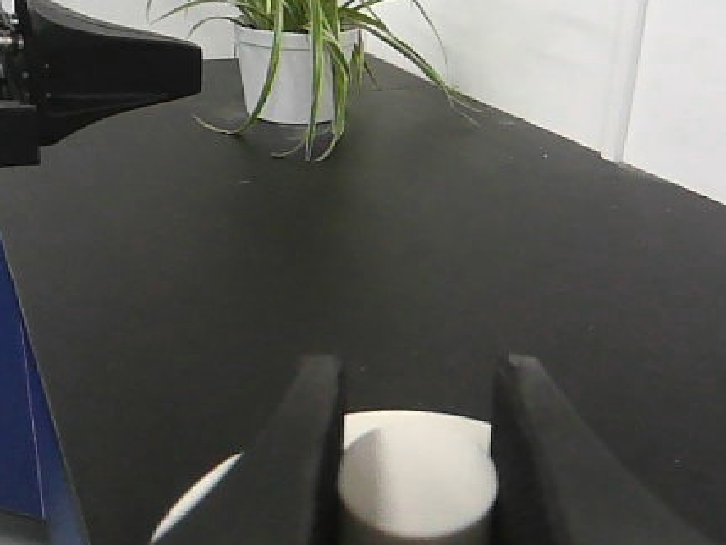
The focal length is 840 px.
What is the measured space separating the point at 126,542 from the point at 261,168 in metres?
0.620

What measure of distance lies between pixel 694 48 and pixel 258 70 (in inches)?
23.17

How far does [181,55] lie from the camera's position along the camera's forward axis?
367mm

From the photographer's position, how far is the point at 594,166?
1.080 m

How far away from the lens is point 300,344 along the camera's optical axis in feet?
2.132

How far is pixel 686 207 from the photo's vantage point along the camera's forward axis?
0.948 m

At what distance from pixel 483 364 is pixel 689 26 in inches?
22.77

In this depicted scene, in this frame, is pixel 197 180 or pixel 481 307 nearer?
pixel 481 307

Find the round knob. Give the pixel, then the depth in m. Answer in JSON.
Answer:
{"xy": [413, 511], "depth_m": 0.116}

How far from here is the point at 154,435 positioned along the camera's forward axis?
1.798 ft

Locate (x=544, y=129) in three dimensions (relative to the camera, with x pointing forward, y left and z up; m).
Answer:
(1.228, -0.273, 0.216)

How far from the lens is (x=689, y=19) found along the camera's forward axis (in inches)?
37.77

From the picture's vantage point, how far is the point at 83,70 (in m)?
0.347

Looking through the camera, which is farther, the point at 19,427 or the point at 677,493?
the point at 19,427

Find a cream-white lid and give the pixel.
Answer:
[195, 495]

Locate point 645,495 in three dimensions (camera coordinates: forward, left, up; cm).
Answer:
(8.5, -2.9, -2.3)

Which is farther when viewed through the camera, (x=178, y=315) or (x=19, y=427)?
(x=19, y=427)

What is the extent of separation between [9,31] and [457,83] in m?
1.167

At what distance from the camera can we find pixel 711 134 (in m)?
0.964
